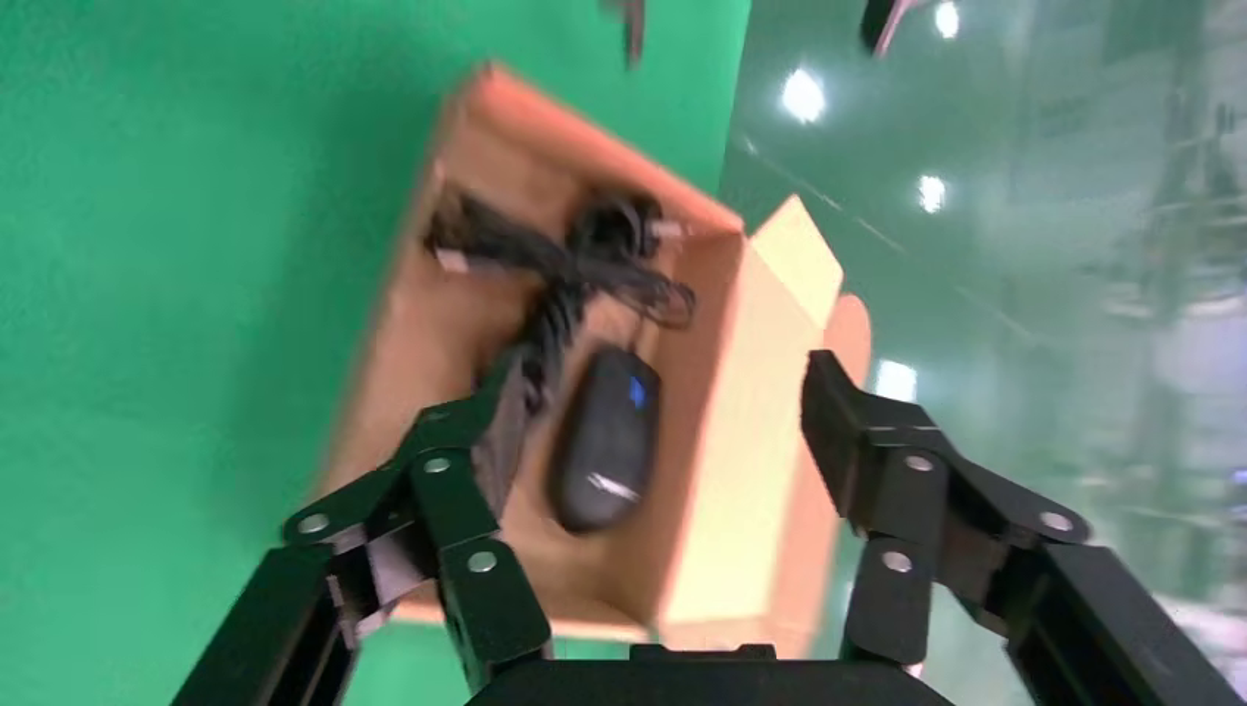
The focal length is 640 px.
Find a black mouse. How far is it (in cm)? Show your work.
Location: (603, 439)
Endpoints: (575, 532), (643, 361)
Size in the image = sqrt((643 - 575)^2 + (532 - 361)^2) = 184 px
Real size: about 10.6 cm
Distance from the camera = focal length * real size / size in the image = 640 * 10.6 / 184 = 36.9 cm
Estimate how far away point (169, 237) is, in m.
0.262
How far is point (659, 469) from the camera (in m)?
0.374
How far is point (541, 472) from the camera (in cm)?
35.9
